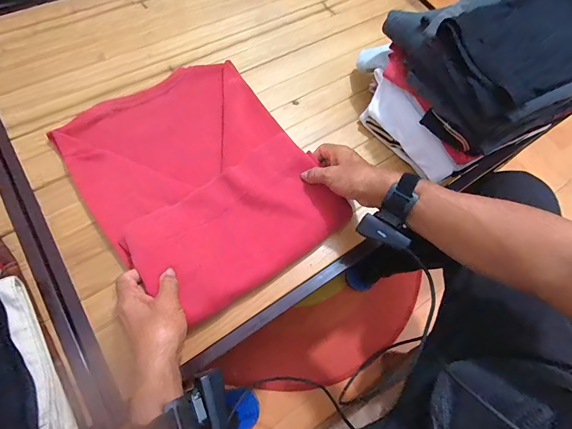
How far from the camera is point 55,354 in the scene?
0.403 metres

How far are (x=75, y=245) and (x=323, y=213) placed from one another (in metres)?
0.374

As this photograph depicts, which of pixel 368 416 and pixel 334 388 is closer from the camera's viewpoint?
pixel 368 416

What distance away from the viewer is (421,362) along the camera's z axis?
1.490ft

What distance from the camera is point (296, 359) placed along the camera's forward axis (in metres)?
0.759

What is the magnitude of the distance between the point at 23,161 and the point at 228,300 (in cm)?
41.0

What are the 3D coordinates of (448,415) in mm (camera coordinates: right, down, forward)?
(181, 224, 349)

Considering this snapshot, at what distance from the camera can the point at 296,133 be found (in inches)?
23.93

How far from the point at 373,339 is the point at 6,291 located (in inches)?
29.21

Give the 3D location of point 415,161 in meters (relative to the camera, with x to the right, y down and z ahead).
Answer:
(0.227, -0.094, 0.550)

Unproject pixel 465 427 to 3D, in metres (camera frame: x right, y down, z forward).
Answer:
(0.186, 0.220, 0.325)

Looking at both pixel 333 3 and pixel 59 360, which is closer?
pixel 59 360

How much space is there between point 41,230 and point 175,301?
0.877ft

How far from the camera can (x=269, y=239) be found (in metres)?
0.469

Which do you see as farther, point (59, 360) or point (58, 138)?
point (58, 138)

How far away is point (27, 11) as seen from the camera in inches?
25.16

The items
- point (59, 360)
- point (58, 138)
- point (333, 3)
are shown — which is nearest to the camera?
point (59, 360)

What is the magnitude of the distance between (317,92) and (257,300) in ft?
1.347

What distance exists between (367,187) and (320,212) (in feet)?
0.285

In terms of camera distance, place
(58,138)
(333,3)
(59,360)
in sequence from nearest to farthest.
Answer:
(59,360) < (58,138) < (333,3)

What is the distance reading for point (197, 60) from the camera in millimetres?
616

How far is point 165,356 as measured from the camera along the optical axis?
0.322 metres

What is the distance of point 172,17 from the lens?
2.171 feet
